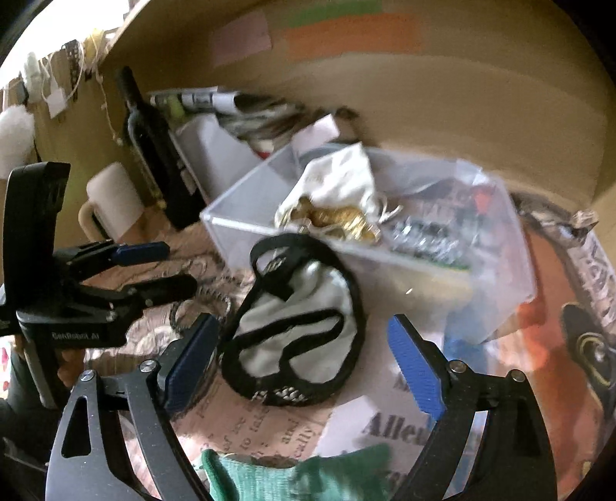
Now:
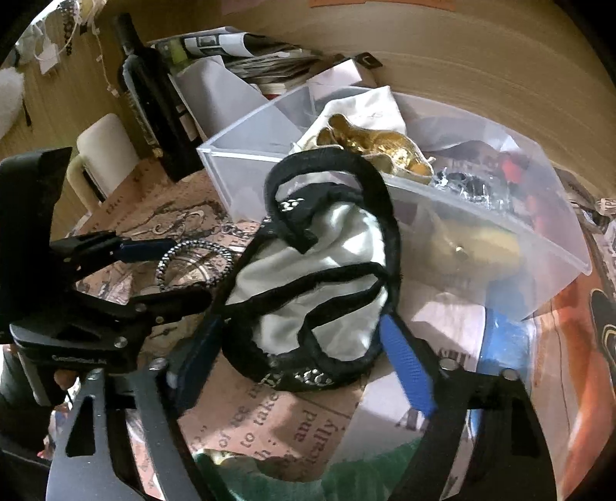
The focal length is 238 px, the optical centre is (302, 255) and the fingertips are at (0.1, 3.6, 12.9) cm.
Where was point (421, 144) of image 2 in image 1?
[393, 190]
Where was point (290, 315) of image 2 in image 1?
[272, 349]
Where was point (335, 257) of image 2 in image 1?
[310, 303]
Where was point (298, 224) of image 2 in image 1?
[282, 278]
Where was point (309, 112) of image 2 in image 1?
[293, 168]
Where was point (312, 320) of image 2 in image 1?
[288, 352]
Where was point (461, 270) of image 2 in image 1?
[419, 306]
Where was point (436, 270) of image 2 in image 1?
[399, 307]
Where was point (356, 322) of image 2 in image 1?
[331, 353]
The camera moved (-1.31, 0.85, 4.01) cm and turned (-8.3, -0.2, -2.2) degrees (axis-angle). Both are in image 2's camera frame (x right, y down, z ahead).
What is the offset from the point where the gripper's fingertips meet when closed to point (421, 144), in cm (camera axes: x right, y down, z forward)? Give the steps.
Same point in image 1: (393, 190)
Lens distortion: too large to triangulate
Depth: about 22.0 cm
Right of the camera: about 13.3 cm
Down from the camera: about -12.3 cm
From the fingertips = (right, down, depth) - fingertips = (13.3, -12.3, 22.0) - (0.1, 3.6, 12.9) = (13.2, -15.9, 9.1) cm
Between the fingers? no
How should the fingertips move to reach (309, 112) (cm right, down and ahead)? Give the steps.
Same point in image 1: (293, 168)
Lens distortion: too large to triangulate
Depth: about 23.5 cm
Right of the camera: about 0.8 cm
Down from the camera: about -16.2 cm
From the fingertips = (right, down, depth) - fingertips = (0.8, -16.2, 23.5) - (0.1, 3.6, 12.9) = (0.7, -19.8, 10.6) cm
Between the fingers? no
